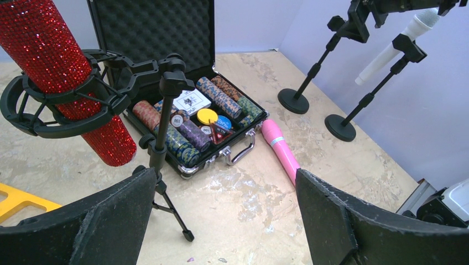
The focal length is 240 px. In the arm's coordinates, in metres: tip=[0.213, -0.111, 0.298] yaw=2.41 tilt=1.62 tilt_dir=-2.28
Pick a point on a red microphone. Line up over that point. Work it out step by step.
Red microphone: at (38, 42)
Where the gripper would land: below the picture
Gap right in the picture ≈ -0.128 m
Gap up in the picture ≈ 0.056 m
Picture right, in the arm's axes = (cos(yaw), sin(yaw)) = (cos(2.41), sin(2.41)) = (-0.744, 0.668)
Picture up, in the arm's axes = (-sin(yaw), cos(yaw)) = (-0.668, -0.744)
Move = gap right × picture right + gap up × picture up = -0.128 × (-0.744, 0.668) + 0.056 × (-0.668, -0.744) = (0.058, -0.127) m
Target = tip + move = (0.213, -0.111) + (0.058, -0.127) = (0.271, -0.238) m
Distance to move = √(0.058² + (-0.127)²) = 0.140 m
Lined up before the move (within 0.02 m)? 0.140 ≥ 0.02, so no
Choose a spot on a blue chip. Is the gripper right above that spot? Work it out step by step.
Blue chip: at (223, 121)
Where the gripper would land: below the picture
Gap right in the picture ≈ 0.065 m
Gap up in the picture ≈ 0.343 m
Picture right, in the arm's axes = (cos(yaw), sin(yaw)) = (cos(2.41), sin(2.41)) = (-0.744, 0.668)
Picture up, in the arm's axes = (-sin(yaw), cos(yaw)) = (-0.668, -0.744)
Move = gap right × picture right + gap up × picture up = 0.065 × (-0.744, 0.668) + 0.343 × (-0.668, -0.744) = (-0.277, -0.212) m
Target = tip + move = (0.213, -0.111) + (-0.277, -0.212) = (-0.064, -0.323) m
Distance to move = √((-0.277)² + (-0.212)²) = 0.349 m
Lined up (within 0.02 m)? 0.349 ≥ 0.02, so no
